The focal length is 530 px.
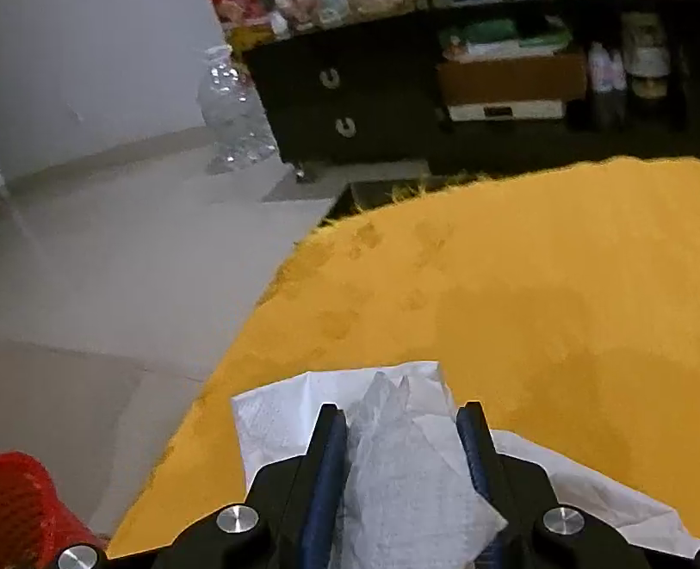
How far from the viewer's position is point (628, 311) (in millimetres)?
317

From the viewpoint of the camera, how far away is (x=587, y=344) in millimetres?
307

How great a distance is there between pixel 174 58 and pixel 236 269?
122.5 cm

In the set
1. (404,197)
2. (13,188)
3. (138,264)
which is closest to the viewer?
(404,197)

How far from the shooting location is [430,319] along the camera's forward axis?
1.218 feet

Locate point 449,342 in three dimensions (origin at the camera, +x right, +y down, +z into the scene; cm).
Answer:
(6.6, 3.8, 34.9)

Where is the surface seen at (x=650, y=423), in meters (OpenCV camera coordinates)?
(0.163, 0.076, 0.250)

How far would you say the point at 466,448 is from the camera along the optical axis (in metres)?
0.10

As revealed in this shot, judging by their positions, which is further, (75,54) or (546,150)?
(75,54)

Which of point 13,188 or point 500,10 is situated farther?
point 13,188

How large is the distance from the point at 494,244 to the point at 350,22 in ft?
3.21

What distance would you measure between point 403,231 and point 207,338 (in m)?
0.76

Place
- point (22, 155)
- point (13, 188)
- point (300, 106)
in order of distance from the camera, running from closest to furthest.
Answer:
point (300, 106) < point (22, 155) < point (13, 188)

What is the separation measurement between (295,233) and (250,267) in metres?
0.15

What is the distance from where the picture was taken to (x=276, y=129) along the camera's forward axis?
4.774ft

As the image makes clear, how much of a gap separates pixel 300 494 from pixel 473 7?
3.832 ft

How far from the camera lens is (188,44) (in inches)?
75.54

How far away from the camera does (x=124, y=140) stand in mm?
2435

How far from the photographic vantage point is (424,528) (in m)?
0.08

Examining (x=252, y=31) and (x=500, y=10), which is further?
(x=252, y=31)

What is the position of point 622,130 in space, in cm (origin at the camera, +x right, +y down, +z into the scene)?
(62.7, -36.4, 108.3)

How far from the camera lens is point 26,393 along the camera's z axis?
1201 mm

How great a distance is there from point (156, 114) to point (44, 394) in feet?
4.92
